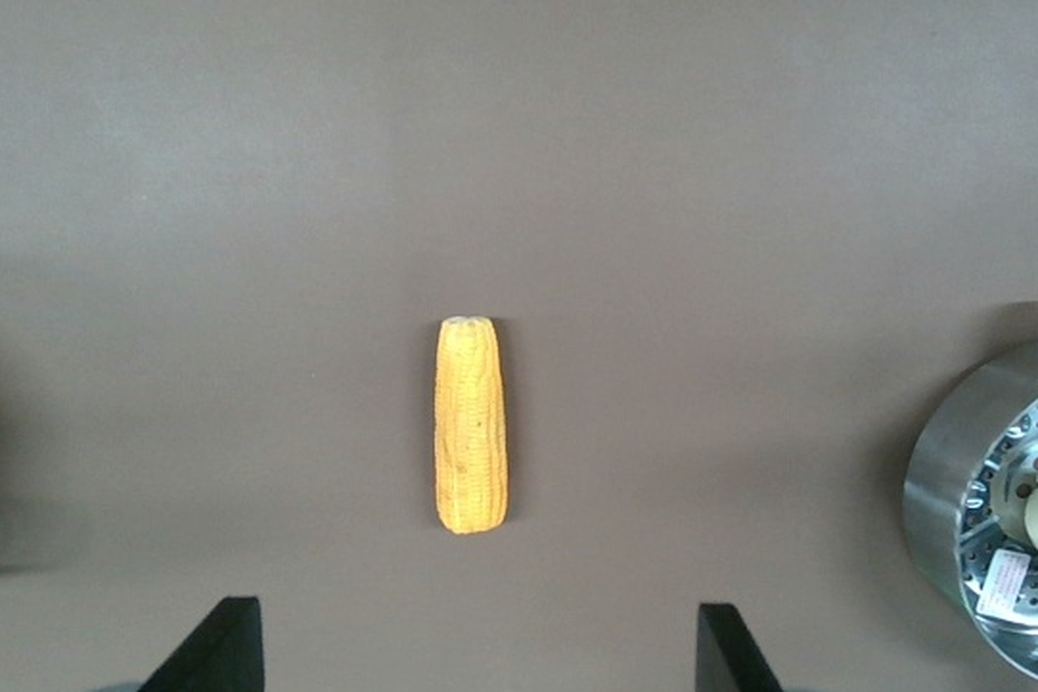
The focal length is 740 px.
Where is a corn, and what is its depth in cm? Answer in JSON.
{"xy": [473, 462], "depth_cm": 51.3}
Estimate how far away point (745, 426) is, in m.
0.551
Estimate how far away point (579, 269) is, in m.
0.531
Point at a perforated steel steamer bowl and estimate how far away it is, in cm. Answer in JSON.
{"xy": [1017, 403], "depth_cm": 47.2}
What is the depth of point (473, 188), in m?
0.522
